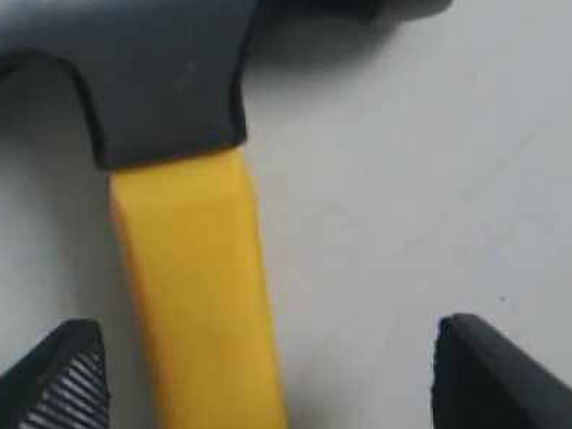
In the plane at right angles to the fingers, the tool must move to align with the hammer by 2.0 centimetres to the left and 5.9 centimetres up.
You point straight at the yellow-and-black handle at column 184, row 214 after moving 1.5 centimetres to the left and 2.5 centimetres up.
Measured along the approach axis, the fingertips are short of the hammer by 1.1 centimetres.
